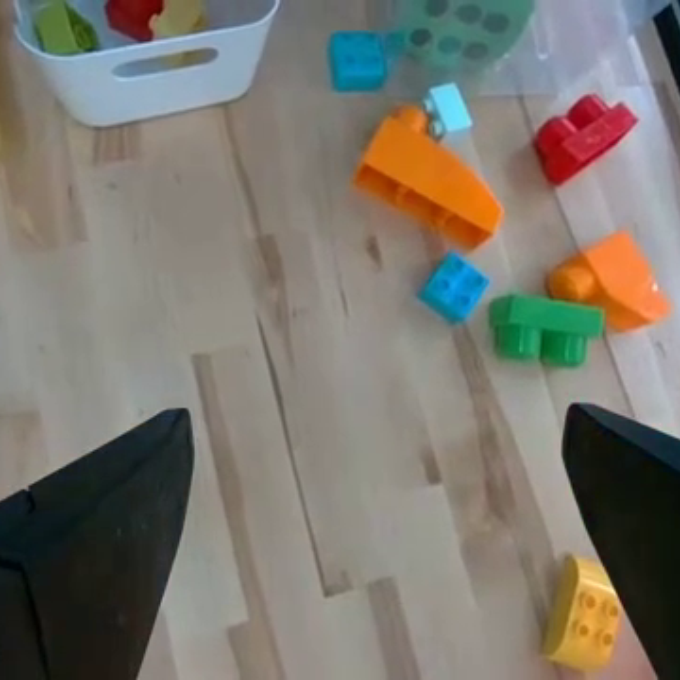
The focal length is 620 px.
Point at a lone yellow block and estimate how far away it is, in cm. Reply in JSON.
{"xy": [584, 609], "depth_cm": 36.0}
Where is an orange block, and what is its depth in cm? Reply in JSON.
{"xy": [429, 180], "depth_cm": 38.2}
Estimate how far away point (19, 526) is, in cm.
6.5
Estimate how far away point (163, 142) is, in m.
0.388
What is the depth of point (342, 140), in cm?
41.2
